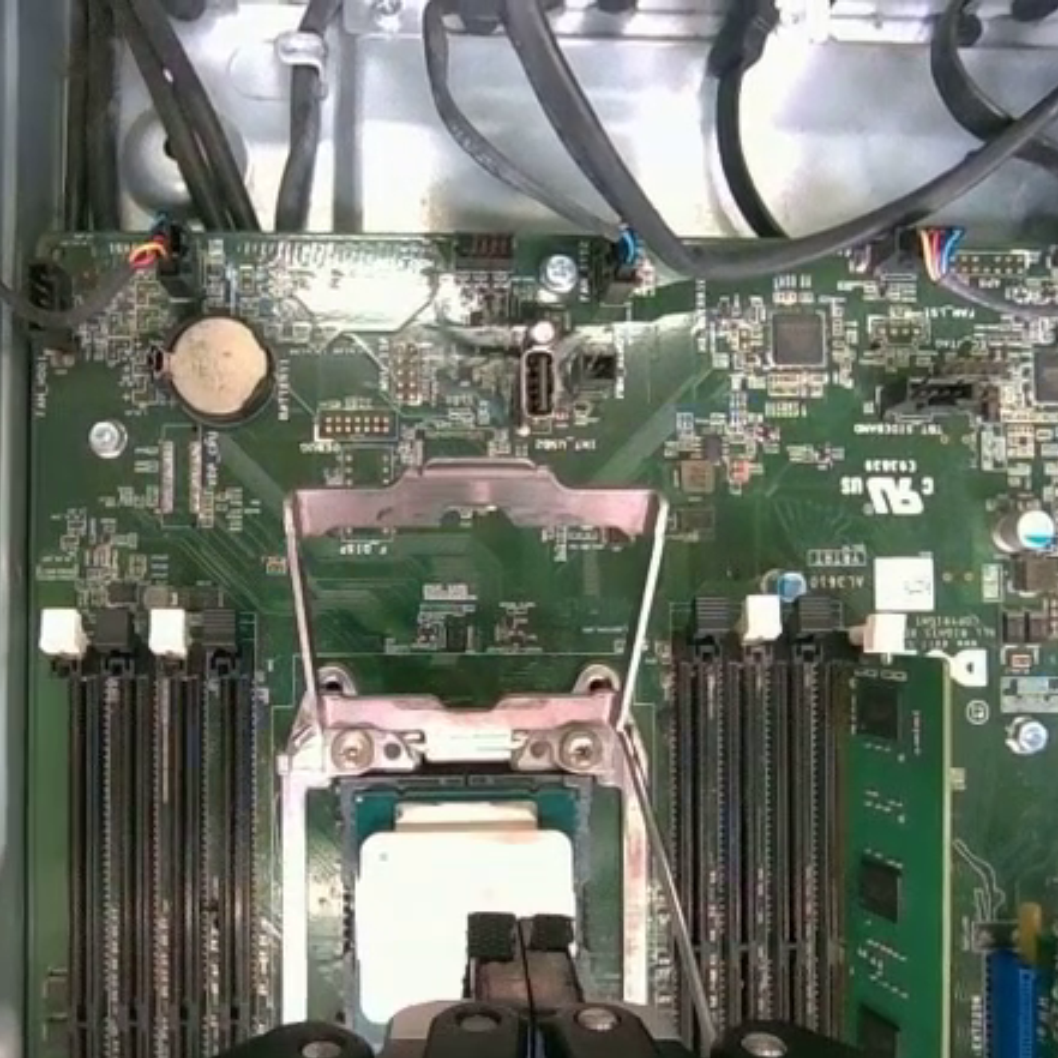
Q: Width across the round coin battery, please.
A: 21 mm.
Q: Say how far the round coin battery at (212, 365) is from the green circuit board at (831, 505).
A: 133 mm.
